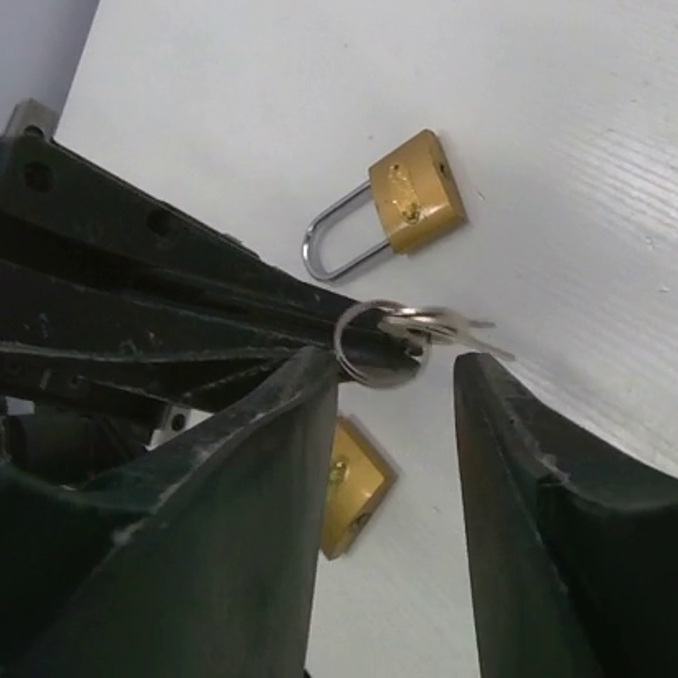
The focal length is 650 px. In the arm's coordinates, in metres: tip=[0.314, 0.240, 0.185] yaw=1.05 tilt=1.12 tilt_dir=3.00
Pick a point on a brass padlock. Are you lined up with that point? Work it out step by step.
Brass padlock: pixel (360, 472)
Spot straight below the gripper: (639, 358)
Gap right in the image ≈ -0.152 m
Gap up in the image ≈ -0.064 m
Image right, in the arm's axes = (cos(yaw), sin(yaw)) = (cos(1.05), sin(1.05)) = (0.498, 0.867)
Image up, in the arm's axes = (-sin(yaw), cos(yaw)) = (-0.867, 0.498)
Move = gap right × image right + gap up × image up = -0.152 × (0.498, 0.867) + (-0.064) × (-0.867, 0.498) = (-0.020, -0.164) m
Target = tip + move = (0.314, 0.240) + (-0.020, -0.164) = (0.294, 0.076) m
Distance to move = √((-0.020)² + (-0.164)²) = 0.165 m
Lined up (within 0.02 m)? 0.165 ≥ 0.02, so no
